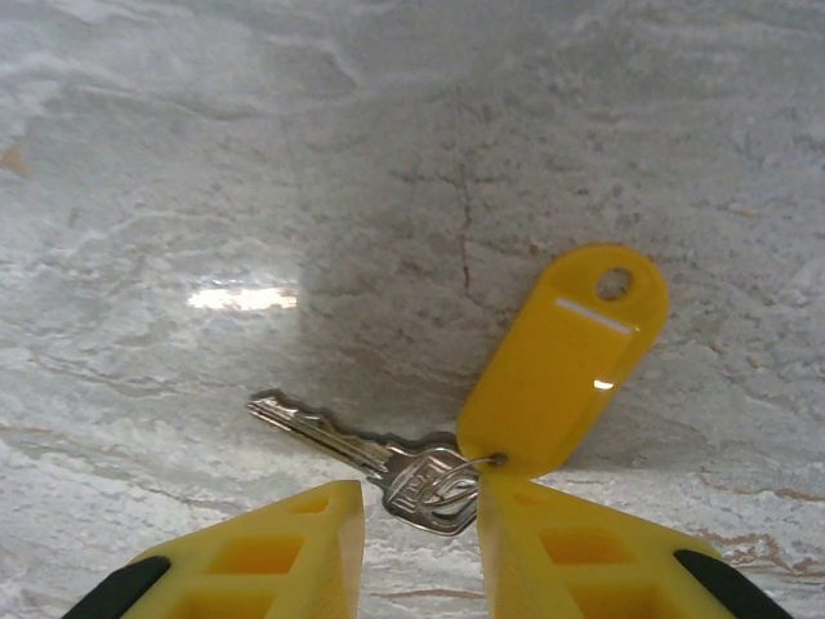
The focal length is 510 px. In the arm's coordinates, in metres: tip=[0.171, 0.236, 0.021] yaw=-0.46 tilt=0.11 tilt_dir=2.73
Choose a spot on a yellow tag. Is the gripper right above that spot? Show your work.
Yellow tag: at (567, 355)
Going straight down, the gripper lands at: (424, 465)
Error right in the picture ≈ 0.024 m
Error up in the picture ≈ 0.028 m
Picture right, in the arm's axes = (cos(yaw), sin(yaw)) = (cos(-0.46), sin(-0.46)) = (0.896, -0.444)
Picture up, in the arm's axes = (-sin(yaw), cos(yaw)) = (0.444, 0.896)
Move = error right · picture right + error up · picture up = 0.024 · (0.896, -0.444) + 0.028 · (0.444, 0.896) = (0.034, 0.014) m
New position = tip + move = (0.171, 0.236) + (0.034, 0.014) = (0.205, 0.250) m
Length of the move = √(0.034² + 0.014²) = 0.037 m
Lined up (within 0.02 m)? 0.037 ≥ 0.02, so no
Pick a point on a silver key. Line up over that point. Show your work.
Silver key: at (335, 439)
Going straight down, the gripper lands at: (424, 465)
Error right in the picture ≈ -0.018 m
Error up in the picture ≈ 0.005 m
Picture right, in the arm's axes = (cos(yaw), sin(yaw)) = (cos(-0.46), sin(-0.46)) = (0.896, -0.444)
Picture up, in the arm's axes = (-sin(yaw), cos(yaw)) = (0.444, 0.896)
Move = error right · picture right + error up · picture up = -0.018 · (0.896, -0.444) + 0.005 · (0.444, 0.896) = (-0.014, 0.012) m
New position = tip + move = (0.171, 0.236) + (-0.014, 0.012) = (0.157, 0.248) m
Length of the move = √((-0.014)² + 0.012²) = 0.018 m
Lined up before moving (within 0.02 m)? 0.018 < 0.02, so yes
